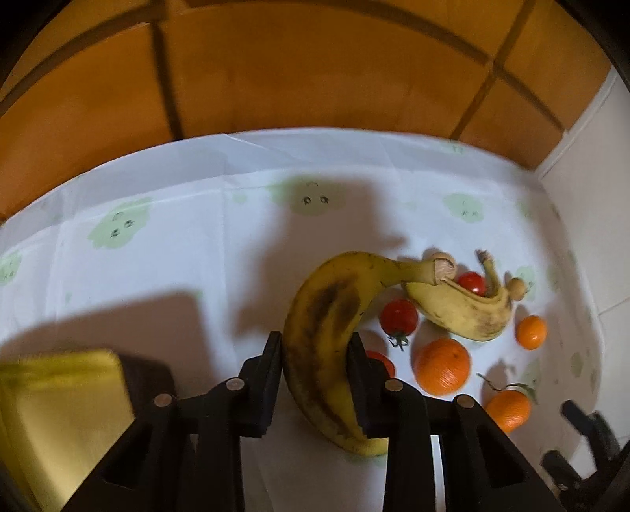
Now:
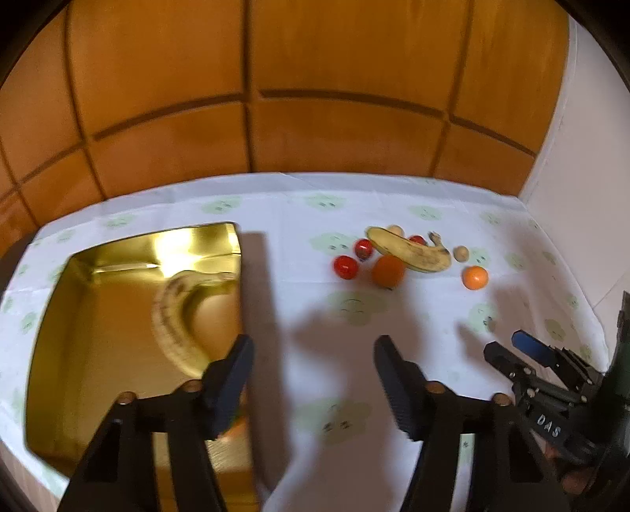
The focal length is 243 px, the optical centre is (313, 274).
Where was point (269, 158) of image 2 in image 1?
[205, 110]
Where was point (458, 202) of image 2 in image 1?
[493, 184]
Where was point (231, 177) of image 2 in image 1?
[141, 155]
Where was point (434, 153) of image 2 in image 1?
[467, 110]
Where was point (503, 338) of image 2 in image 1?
[541, 403]
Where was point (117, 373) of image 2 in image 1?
out of view
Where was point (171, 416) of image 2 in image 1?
on the gripper
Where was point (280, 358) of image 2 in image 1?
out of view
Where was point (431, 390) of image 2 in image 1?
on the gripper
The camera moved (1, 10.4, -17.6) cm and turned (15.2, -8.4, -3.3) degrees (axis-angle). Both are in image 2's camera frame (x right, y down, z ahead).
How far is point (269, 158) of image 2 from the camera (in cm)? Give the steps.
Same point in image 1: (205, 110)
Lens distortion: too large to triangulate
Depth ≈ 42.2 cm
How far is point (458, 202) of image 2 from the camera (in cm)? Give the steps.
Same point in image 1: (493, 184)
Lens distortion: too large to triangulate
Depth ≈ 43.0 cm
